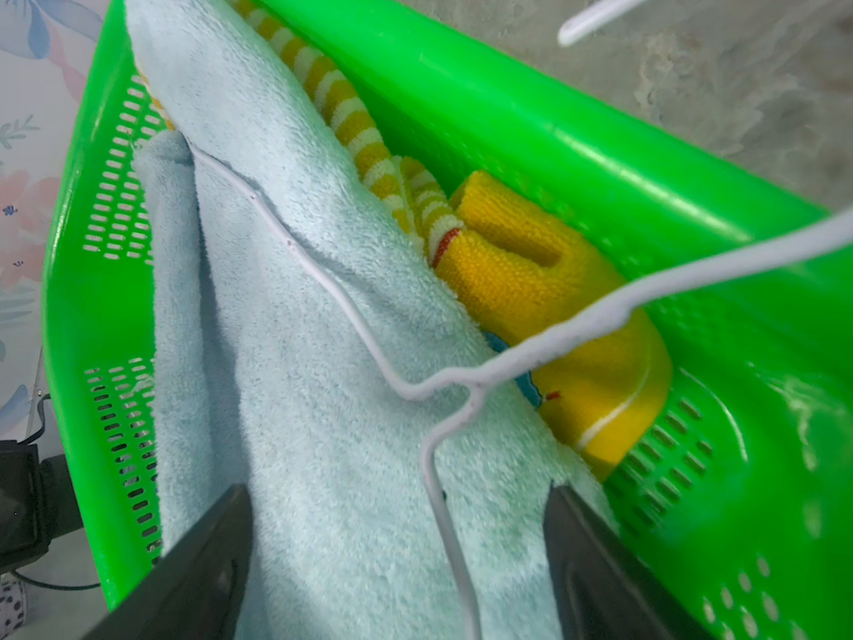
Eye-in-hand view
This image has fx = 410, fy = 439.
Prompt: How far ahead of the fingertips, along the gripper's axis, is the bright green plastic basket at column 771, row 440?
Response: 2.5 centimeters

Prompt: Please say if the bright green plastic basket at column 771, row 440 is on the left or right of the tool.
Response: Right

